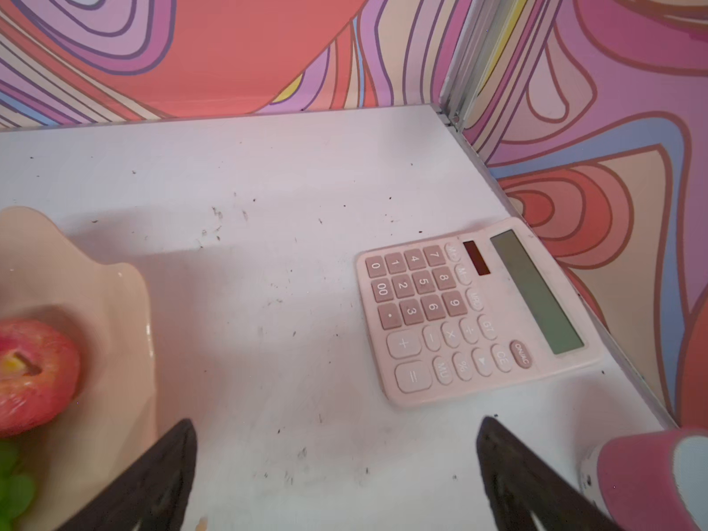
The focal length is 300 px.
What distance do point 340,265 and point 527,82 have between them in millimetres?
322

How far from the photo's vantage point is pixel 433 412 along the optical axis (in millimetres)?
218

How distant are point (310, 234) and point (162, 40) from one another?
28.7 centimetres

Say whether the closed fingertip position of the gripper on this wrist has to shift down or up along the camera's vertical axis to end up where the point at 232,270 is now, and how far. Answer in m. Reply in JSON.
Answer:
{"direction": "up", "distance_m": 0.046}

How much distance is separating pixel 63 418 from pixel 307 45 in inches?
16.99

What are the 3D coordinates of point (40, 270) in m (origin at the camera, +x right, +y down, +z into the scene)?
(-0.218, 0.003, 0.194)

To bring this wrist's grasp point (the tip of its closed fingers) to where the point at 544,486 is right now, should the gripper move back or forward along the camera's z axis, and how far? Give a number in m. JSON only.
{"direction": "back", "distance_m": 0.026}

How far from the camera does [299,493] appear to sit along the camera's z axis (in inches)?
7.07

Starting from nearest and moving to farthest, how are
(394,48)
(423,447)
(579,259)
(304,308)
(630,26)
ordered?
1. (423,447)
2. (304,308)
3. (630,26)
4. (579,259)
5. (394,48)

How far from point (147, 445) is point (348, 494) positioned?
0.388 feet

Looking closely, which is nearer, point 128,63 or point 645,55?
point 645,55

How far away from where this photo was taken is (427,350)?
232 millimetres

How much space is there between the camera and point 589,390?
0.249m

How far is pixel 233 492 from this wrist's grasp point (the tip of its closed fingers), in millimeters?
129

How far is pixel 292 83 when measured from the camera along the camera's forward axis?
414mm

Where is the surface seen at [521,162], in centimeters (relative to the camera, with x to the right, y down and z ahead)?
(21.5, -12.4, 39.8)

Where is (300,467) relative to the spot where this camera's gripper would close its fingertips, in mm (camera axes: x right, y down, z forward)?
(-30, 69, 92)

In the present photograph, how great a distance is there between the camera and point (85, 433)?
0.170m

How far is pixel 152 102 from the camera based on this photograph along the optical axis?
377 mm

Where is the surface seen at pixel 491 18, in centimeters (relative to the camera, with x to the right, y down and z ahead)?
(17.7, -29.8, 39.4)

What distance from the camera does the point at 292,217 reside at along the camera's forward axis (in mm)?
304

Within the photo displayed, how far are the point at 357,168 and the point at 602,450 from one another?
316mm

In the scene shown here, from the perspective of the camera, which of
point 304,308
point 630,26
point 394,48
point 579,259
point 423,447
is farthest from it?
point 394,48

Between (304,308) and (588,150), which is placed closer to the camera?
(304,308)

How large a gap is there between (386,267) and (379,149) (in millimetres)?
185

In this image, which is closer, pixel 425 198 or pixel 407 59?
pixel 425 198

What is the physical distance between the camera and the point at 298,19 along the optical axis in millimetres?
363
